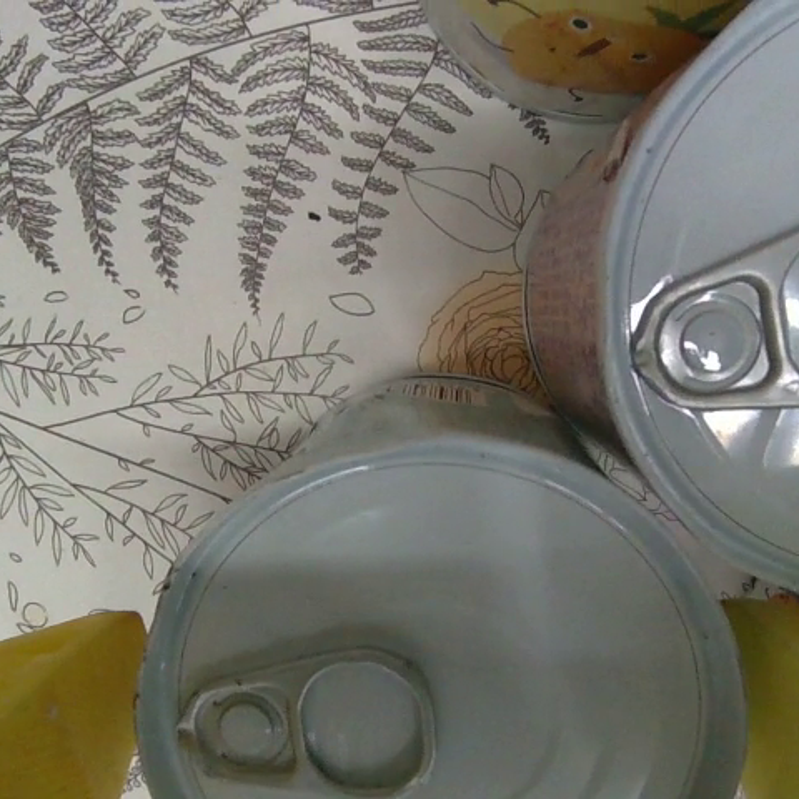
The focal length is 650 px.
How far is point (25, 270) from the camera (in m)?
0.136
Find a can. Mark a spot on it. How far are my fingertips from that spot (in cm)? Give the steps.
Where the fingertips would meet: pixel (427, 637), depth: about 9.4 cm
Can: pixel (436, 611), depth: about 7.9 cm
Ahead = object depth - fingertip depth = 7.9 - 9.4 = -1.5 cm
Right of the fingertips: about 0.1 cm
Down from the fingertips: about -0.8 cm
Straight-line distance = sqrt(ahead^2 + right^2 + down^2) = sqrt((-1.5)^2 + 0.1^2 + (-0.8)^2) = 1.7 cm
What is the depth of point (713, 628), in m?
0.079
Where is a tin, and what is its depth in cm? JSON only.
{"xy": [578, 59], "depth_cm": 10.3}
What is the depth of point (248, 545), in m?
0.080
